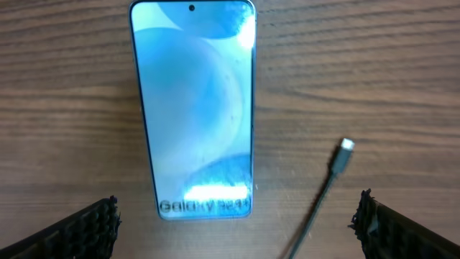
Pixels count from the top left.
**The phone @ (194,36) sits on which side of the fingers, left or right?**
left

**How much farther forward along the tool axis is the phone than the fingertips? Round it.**
8 cm

**In the wrist cam view, is the phone up or down from where the gripper points, and by how much? Round it.**
up: 6 cm

